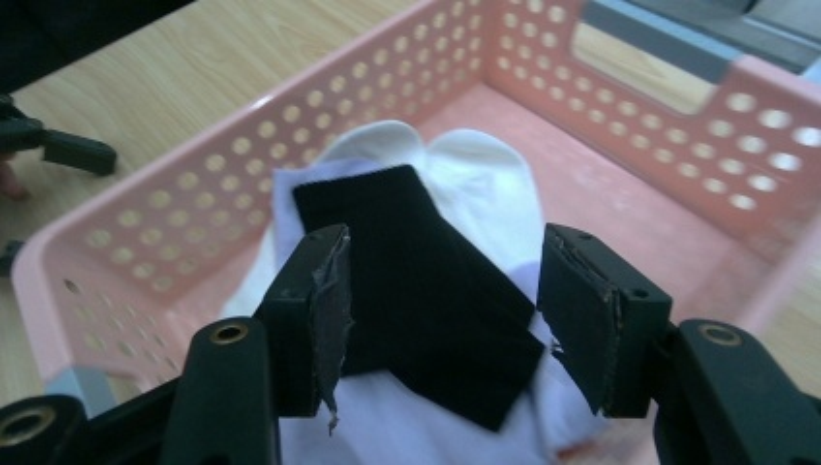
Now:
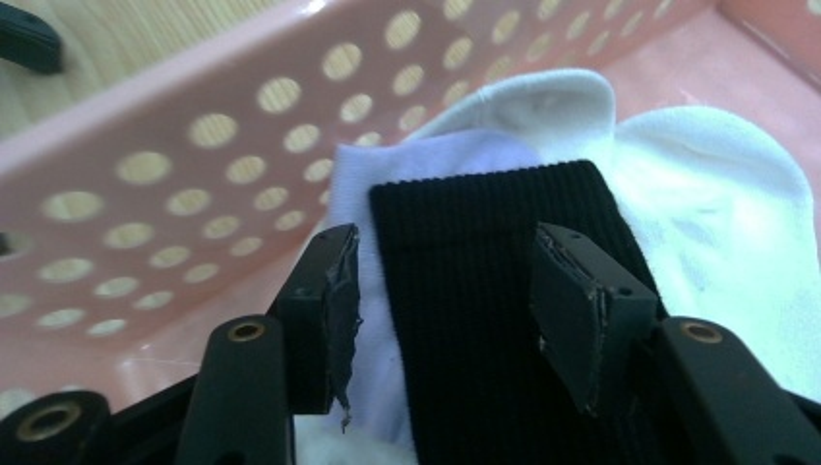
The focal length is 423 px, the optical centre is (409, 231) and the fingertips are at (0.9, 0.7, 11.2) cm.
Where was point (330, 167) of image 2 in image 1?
[272, 184]
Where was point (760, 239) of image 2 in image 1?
[508, 190]
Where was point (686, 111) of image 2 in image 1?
[455, 133]
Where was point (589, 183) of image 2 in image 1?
[414, 176]
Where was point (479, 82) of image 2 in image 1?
[339, 133]
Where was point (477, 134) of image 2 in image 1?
[349, 160]
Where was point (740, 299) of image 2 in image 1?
[500, 220]
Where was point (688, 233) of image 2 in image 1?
[470, 193]
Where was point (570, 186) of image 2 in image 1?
[404, 179]
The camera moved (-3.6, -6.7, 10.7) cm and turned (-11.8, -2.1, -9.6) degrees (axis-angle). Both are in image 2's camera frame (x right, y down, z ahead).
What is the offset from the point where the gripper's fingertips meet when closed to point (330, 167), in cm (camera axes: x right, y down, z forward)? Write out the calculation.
Same point in image 1: (272, 184)
Lens distortion: small
Corrected for the turn = (272, 184) rotated by (11.8, 2.1, 9.6) degrees = (300, 72)
Parallax in y = 72 - 167 = -95 px
Pixels from centre = 72 - 231 = -159 px
Depth = (focal length * move down - pixels from centre * move ahead) / parallax = (423 * (-6.7) - (-159) * 10.7) / (-95) = (-2834.1 - (-1701.3)) / (-95) = -1132.8 / (-95) = 11.9 cm
Right of the camera = (x - centre x) * depth / focal length = (330 - 409) * 11.9 / 423 = -2.2 cm
Down from the camera = (y - centre y) * depth / focal length = (167 - 231) * 11.9 / 423 = -1.8 cm
From the fingertips = (right, down, depth) - fingertips = (-2.2, -1.8, 11.9) - (0.9, 0.7, 11.2) = (-3.1, -2.5, 0.7) cm
Between the fingers? no
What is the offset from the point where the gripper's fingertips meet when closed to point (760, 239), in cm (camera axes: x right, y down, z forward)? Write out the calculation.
Same point in image 1: (508, 190)
Lens distortion: small
Corrected for the turn = (508, 190) rotated by (11.8, 2.1, 9.6) degrees = (542, 118)
Parallax in x = 542 - 760 = -218 px
Pixels from centre = 542 - 409 = 133 px
Depth = (focal length * move right - pixels from centre * move ahead) / parallax = (423 * (-3.6) - 133 * 10.7) / (-218) = (-1522.8 - 1423.1) / (-218) = -2945.9 / (-218) = 13.5 cm
Right of the camera = (x - centre x) * depth / focal length = (760 - 409) * 13.5 / 423 = 11.2 cm
Down from the camera = (y - centre y) * depth / focal length = (239 - 231) * 13.5 / 423 = 0.3 cm
From the fingertips = (right, down, depth) - fingertips = (11.2, 0.3, 13.5) - (0.9, 0.7, 11.2) = (10.3, -0.4, 2.3) cm
Between the fingers? no
